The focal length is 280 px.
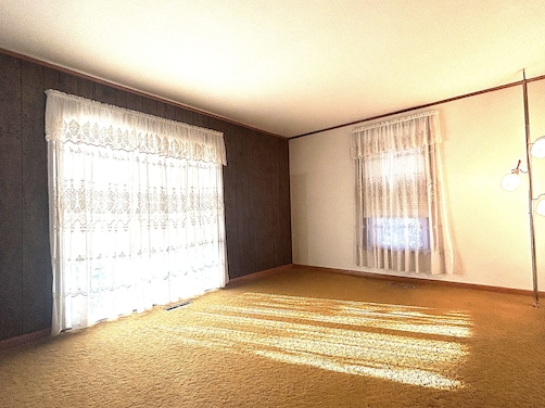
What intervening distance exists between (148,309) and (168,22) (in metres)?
3.00

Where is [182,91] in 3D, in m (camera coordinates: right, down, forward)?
(-1.12, -1.40, 3.51)

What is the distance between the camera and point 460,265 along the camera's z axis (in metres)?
3.91

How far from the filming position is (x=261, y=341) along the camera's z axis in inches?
95.5

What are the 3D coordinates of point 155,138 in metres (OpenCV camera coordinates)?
(-1.46, -0.82, 3.51)

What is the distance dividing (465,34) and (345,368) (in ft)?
9.66

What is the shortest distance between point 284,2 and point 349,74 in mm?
1347

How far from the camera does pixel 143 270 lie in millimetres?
3292

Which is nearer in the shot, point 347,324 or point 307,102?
point 347,324

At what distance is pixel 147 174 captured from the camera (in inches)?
133

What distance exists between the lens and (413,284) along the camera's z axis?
164 inches

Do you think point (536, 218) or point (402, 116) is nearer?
point (536, 218)

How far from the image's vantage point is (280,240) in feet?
18.0

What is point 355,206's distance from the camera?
4821 millimetres

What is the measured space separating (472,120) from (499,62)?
3.16 feet

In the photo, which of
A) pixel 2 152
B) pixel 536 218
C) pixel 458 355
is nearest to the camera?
pixel 458 355

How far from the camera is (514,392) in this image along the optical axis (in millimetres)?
1621

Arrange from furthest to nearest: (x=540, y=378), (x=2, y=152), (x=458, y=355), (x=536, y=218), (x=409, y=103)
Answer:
(x=409, y=103) → (x=536, y=218) → (x=2, y=152) → (x=458, y=355) → (x=540, y=378)

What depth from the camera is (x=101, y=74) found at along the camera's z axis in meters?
3.02

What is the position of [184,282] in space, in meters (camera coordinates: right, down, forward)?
(-1.18, 1.05, 3.72)

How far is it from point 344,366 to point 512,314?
2.11 meters

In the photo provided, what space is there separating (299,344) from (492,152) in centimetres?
353

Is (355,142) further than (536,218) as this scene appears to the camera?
Yes
